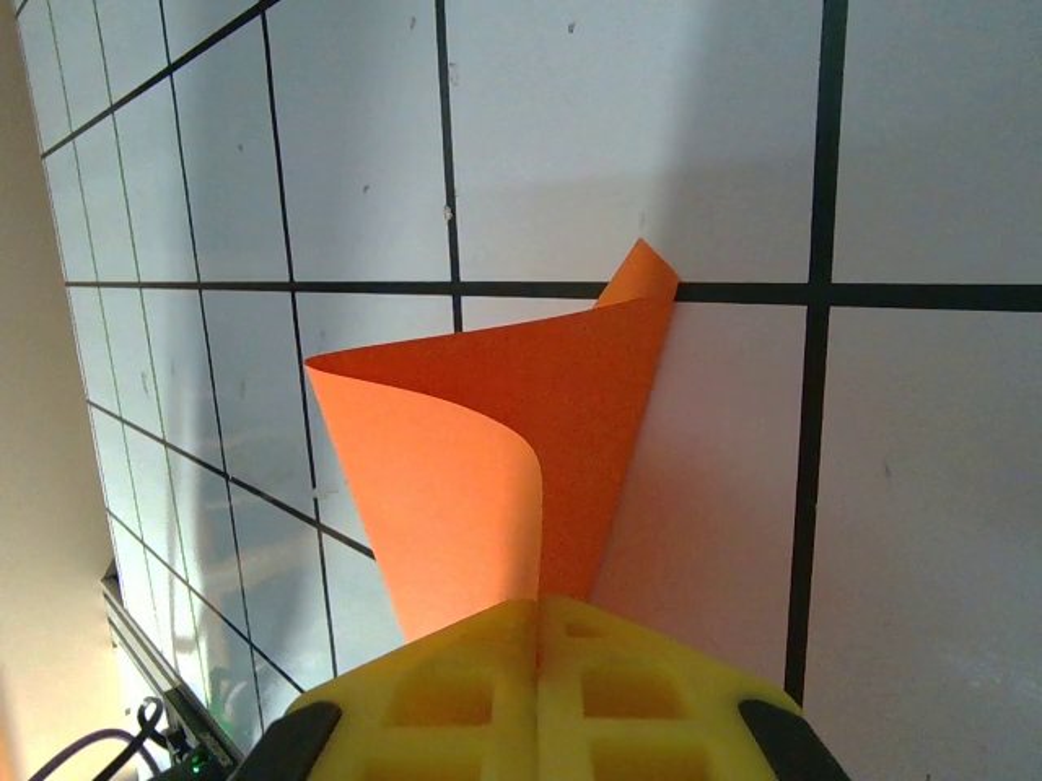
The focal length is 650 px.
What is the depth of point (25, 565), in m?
0.60
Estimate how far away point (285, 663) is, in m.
0.33
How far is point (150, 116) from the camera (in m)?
0.33
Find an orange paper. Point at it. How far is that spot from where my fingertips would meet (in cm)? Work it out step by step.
Where the fingertips would meet: pixel (534, 634), depth: about 9.3 cm
Orange paper: pixel (482, 443), depth: about 12.1 cm
Ahead = object depth - fingertip depth = 12.1 - 9.3 = 2.8 cm
Right of the fingertips: about -0.9 cm
Down from the fingertips: about -2.6 cm
Straight-line distance = sqrt(ahead^2 + right^2 + down^2) = sqrt(2.8^2 + (-0.9)^2 + (-2.6)^2) = 3.9 cm
